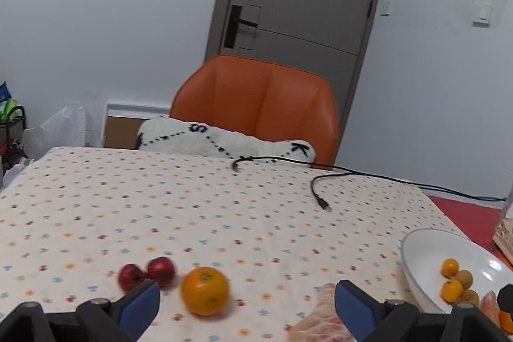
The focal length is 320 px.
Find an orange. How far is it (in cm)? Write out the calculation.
Location: (205, 285)
Endpoints: (180, 291), (229, 291)
Span in the image = 229 - 180 = 49 px
True span ≈ 3.6 cm
Depth = focal length · true span / span in the image = 320 · 3.6 / 49 = 23.5 cm
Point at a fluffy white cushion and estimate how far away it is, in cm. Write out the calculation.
Location: (162, 134)
Endpoints: (139, 131), (315, 153)
Span in the image = √((315 - 139)² + (153 - 131)²) = 177 px
True span ≈ 46.8 cm
Depth = focal length · true span / span in the image = 320 · 46.8 / 177 = 84.6 cm
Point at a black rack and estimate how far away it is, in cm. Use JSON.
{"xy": [10, 124], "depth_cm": 127.6}
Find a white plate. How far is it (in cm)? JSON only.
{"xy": [425, 248], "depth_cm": 35.2}
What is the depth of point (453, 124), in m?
1.013
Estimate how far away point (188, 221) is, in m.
0.352
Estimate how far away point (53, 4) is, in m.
1.177
